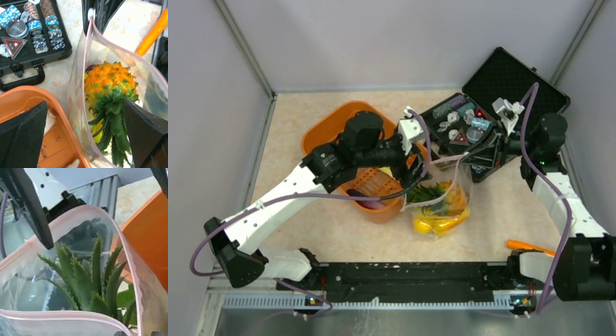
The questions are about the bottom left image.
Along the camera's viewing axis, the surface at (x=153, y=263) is 46.8 cm out.
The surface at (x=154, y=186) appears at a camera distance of 79.2 cm.
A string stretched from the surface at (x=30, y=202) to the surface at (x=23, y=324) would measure 7.3 cm.
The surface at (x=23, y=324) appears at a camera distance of 17.3 cm.
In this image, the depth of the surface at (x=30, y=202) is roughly 20.6 cm.
